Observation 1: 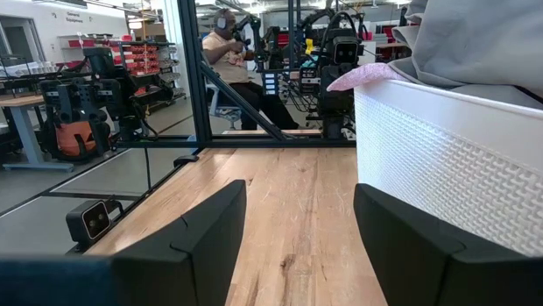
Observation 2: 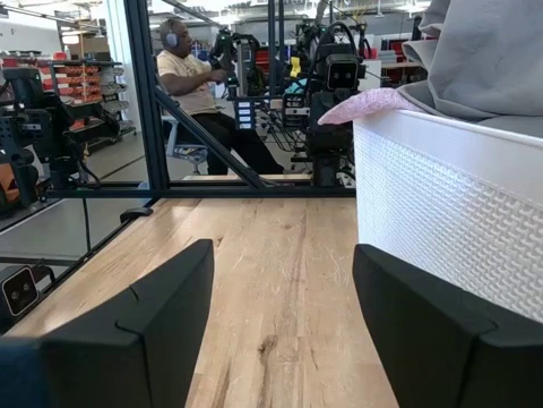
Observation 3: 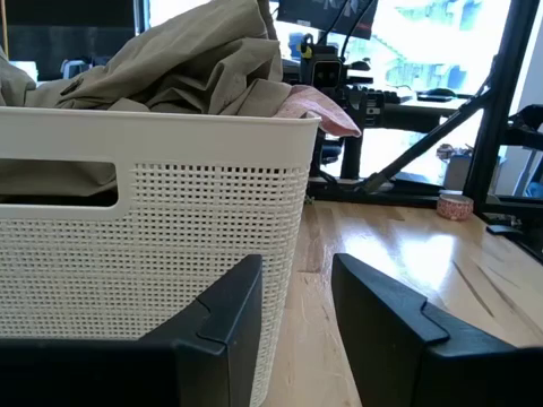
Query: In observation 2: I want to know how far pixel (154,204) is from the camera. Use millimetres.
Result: 800 millimetres
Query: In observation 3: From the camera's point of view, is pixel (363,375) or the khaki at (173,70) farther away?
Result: The khaki at (173,70)
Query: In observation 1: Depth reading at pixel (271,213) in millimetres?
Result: 481 millimetres
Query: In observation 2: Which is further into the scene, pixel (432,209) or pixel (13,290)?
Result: Pixel (13,290)
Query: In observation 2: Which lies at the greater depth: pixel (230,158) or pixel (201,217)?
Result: Pixel (230,158)
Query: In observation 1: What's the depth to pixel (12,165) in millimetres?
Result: 3022 millimetres
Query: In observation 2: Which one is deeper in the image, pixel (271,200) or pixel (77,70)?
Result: Pixel (77,70)
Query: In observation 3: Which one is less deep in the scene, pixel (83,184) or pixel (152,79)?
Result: Pixel (83,184)
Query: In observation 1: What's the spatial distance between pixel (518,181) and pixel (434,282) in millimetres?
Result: 120 millimetres
